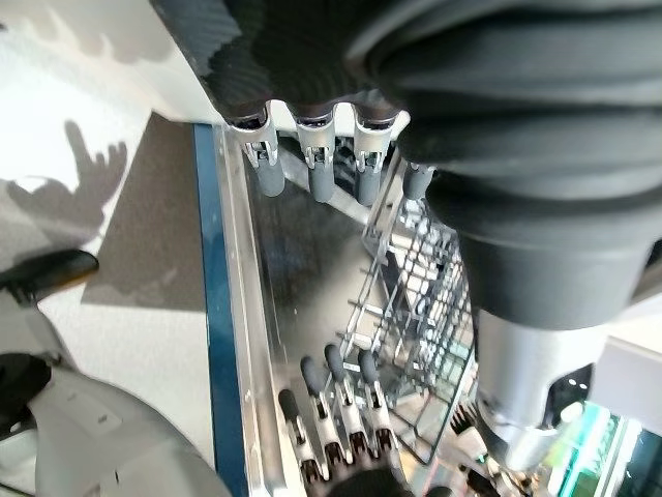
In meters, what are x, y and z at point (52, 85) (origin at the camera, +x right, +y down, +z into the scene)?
(-0.497, -0.316, 0.558)

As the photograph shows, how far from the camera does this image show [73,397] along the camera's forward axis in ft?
0.91

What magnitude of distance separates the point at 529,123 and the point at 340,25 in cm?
3.6

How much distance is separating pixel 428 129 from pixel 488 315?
5.6 centimetres

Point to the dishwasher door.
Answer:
(299,291)

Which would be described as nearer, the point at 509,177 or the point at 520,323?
the point at 509,177

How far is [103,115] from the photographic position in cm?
62.2

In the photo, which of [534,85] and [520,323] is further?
[520,323]

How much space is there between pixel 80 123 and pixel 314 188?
65.7cm

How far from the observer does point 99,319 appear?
0.71 metres

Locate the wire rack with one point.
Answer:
(423,321)

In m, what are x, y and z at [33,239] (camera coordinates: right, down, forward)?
(-0.561, -0.051, 0.596)

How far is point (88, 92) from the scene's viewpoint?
598mm

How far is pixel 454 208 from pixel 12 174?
76.6cm

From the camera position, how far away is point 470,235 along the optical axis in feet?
0.22

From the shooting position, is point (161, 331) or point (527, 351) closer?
point (527, 351)

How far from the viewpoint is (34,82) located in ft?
1.77

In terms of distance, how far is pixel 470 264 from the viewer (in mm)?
78

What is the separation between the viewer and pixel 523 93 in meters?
0.05
